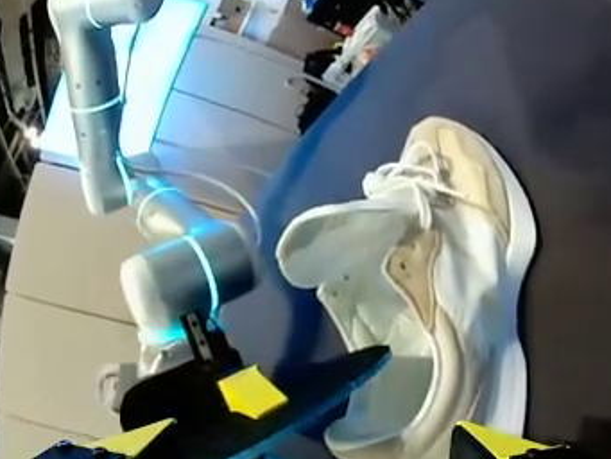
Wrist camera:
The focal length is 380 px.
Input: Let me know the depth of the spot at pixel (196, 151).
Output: approximately 2372 millimetres
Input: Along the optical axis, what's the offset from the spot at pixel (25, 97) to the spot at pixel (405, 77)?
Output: approximately -4609 millimetres
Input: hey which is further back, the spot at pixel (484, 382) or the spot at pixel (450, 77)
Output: the spot at pixel (450, 77)
